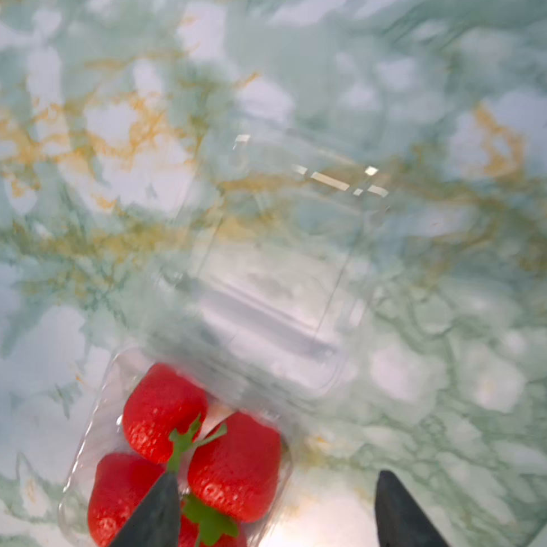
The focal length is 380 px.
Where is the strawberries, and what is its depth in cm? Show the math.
Position in the image: (161, 409)
Edge pixels: (131, 394), (185, 432)
Size in the image = sqrt((185 - 131)^2 + (432 - 394)^2) = 66 px
True size: about 3.1 cm
Distance = focal length * true size / size in the image = 380 * 3.1 / 66 = 17.8 cm
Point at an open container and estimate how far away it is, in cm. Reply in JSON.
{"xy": [110, 381], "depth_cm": 20.8}
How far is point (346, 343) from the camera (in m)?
0.178
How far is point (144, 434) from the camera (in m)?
0.173
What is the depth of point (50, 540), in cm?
21.5
